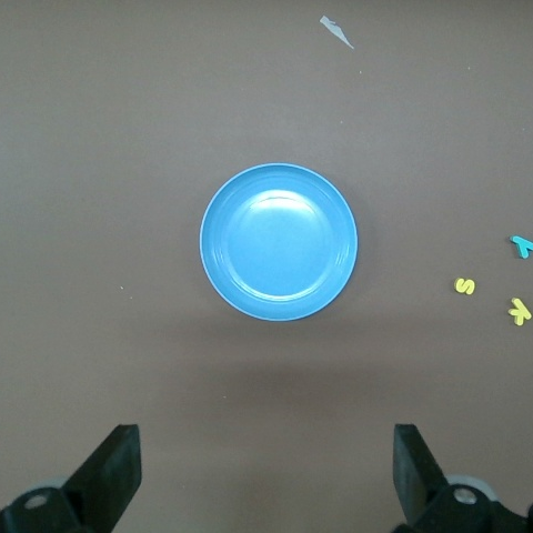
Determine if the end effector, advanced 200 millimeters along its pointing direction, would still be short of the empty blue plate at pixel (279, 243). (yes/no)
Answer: yes
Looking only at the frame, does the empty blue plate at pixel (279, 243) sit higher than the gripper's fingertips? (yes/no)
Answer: yes
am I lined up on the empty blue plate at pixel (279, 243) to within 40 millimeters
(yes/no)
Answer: no
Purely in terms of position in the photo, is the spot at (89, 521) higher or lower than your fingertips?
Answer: lower
